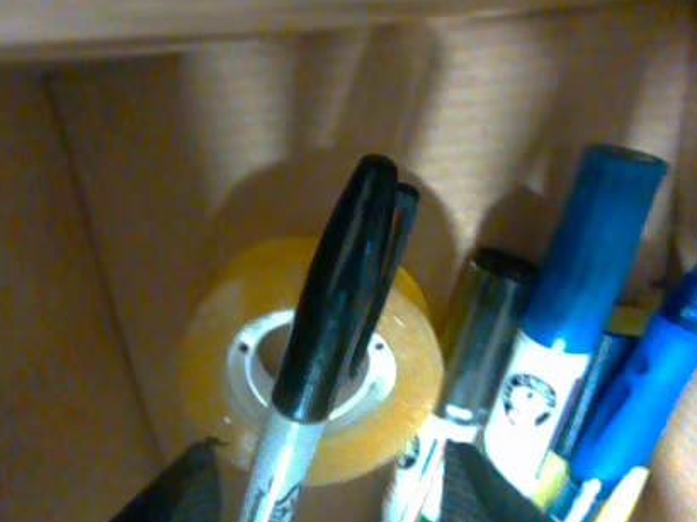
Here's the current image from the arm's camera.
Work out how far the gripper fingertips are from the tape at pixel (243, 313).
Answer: Estimated at 3.7 cm.
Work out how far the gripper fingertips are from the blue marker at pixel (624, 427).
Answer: Estimated at 6.2 cm.
